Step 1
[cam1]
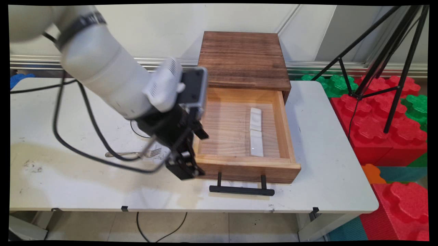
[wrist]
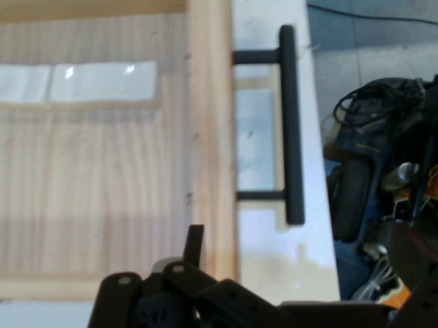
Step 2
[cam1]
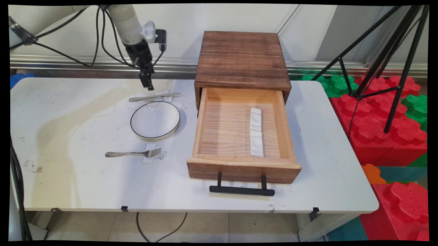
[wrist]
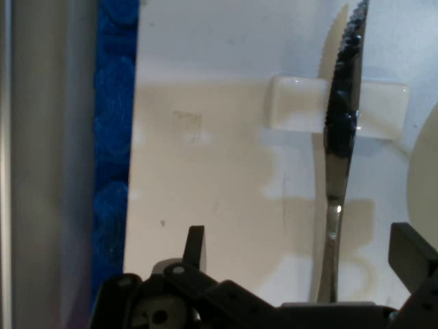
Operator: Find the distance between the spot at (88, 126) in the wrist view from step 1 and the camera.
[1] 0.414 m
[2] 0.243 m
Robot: [1]
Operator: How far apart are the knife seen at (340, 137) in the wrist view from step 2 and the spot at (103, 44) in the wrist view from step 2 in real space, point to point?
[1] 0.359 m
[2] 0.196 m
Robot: [1]
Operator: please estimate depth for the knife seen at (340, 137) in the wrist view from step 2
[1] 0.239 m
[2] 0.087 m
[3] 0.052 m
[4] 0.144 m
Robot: [1]
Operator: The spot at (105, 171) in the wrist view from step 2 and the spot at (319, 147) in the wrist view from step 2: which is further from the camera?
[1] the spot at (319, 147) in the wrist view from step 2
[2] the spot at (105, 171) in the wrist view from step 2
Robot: [2]
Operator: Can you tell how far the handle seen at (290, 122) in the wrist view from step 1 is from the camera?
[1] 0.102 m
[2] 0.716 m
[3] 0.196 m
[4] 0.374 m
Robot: [4]
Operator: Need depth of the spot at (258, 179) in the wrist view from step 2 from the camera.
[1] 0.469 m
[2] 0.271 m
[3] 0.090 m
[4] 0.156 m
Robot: [2]
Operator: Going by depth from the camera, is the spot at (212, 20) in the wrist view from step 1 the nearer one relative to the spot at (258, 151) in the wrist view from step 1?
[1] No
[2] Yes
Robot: [2]
